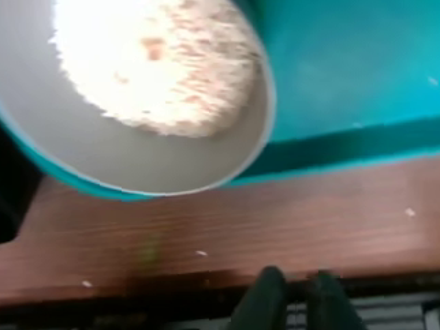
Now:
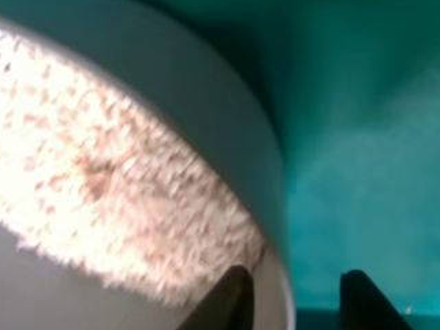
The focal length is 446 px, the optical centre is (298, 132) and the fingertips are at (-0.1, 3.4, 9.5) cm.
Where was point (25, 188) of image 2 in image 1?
[105, 70]
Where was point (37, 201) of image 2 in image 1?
[113, 74]
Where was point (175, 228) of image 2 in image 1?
[203, 75]
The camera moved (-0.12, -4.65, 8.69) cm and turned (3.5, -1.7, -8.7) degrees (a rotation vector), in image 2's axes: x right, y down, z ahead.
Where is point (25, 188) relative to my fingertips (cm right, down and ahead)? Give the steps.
Same point in image 1: (105, 70)
Lens distortion: small
With the camera's turn undone = (105, 70) rotated by (-3.5, 1.7, 8.7) degrees = (131, 71)
Parallax in y = 71 − 188 = -117 px
Pixels from centre = 71 − 132 = -61 px
Depth = (focal length × move down − pixels from centre × move ahead) ÷ parallax = (446 × (-4.65) − (-61) × 8.69) ÷ (-117) = (-2073.9 − (-530.09)) ÷ (-117) = -1543.81 ÷ (-117) = 13.2 cm
Right of the camera = (x − centre x) × depth ÷ focal length = (25 − 298) × 13.2 ÷ 446 = -8.1 cm
Down from the camera = (y − centre y) × depth ÷ focal length = (188 − 132) × 13.2 ÷ 446 = 1.7 cm
From the fingertips = (right, down, depth) − fingertips = (-8.1, 1.7, 13.2) − (-0.1, 3.4, 9.5) = (-8.0, -1.7, 3.7) cm
Would the fingertips close on that exact spot? no
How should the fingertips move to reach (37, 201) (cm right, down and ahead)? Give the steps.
Same point in image 1: (113, 74)
Lens distortion: small
With the camera's turn undone = (113, 74) rotated by (-3.5, 1.7, 8.7) degrees = (138, 76)
Parallax in y = 76 − 201 = -125 px
Pixels from centre = 76 − 132 = -56 px
Depth = (focal length × move down − pixels from centre × move ahead) ÷ parallax = (446 × (-4.65) − (-56) × 8.69) ÷ (-125) = (-2073.9 − (-486.64)) ÷ (-125) = -1587.26 ÷ (-125) = 12.7 cm
Right of the camera = (x − centre x) × depth ÷ focal length = (37 − 298) × 12.7 ÷ 446 = -7.4 cm
Down from the camera = (y − centre y) × depth ÷ focal length = (201 − 132) × 12.7 ÷ 446 = 2.0 cm
From the fingertips = (right, down, depth) − fingertips = (-7.4, 2.0, 12.7) − (-0.1, 3.4, 9.5) = (-7.3, -1.4, 3.2) cm
Would the fingertips close on that exact spot? no
